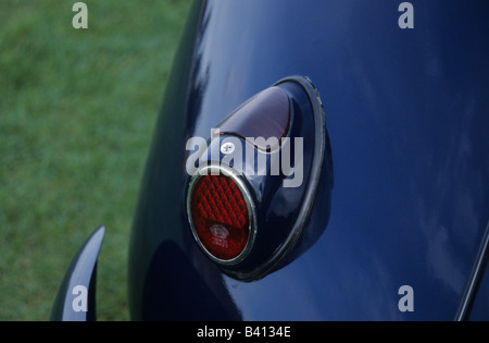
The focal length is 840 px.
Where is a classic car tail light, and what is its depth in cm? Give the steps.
Location: (262, 181)
Edge pixels: (229, 274), (299, 76)
Size in the image = √((299 − 229)² + (274 − 76)²) = 210 px
Physical size ≈ 16.3 cm
Depth = focal length × physical size / size in the image = 840 × 16.3 / 210 = 65.2 cm
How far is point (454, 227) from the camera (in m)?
0.632
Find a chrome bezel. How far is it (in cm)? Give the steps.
Location: (247, 200)
Edge pixels: (211, 166), (239, 261)
Size in the image = √((239 − 211)² + (261 − 166)²) = 99 px
Physical size ≈ 7.7 cm
Depth = focal length × physical size / size in the image = 840 × 7.7 / 99 = 65.3 cm
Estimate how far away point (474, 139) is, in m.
0.653
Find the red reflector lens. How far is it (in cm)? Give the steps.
Location: (220, 216)
Edge pixels: (209, 175), (230, 260)
Size in the image = √((230 − 209)² + (260 − 175)²) = 88 px
Physical size ≈ 6.8 cm
Depth = focal length × physical size / size in the image = 840 × 6.8 / 88 = 64.9 cm
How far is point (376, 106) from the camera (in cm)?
66.4
